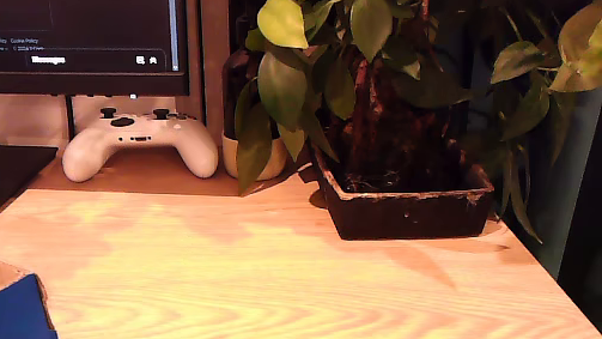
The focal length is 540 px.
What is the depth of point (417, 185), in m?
0.493
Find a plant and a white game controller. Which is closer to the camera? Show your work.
Plant: at (379, 47), depth ≈ 35.5 cm
White game controller: at (116, 132), depth ≈ 56.3 cm
Comparison: 35.5 < 56.3
Closer: plant
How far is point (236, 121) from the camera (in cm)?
49.2
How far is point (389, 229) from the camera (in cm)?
44.0
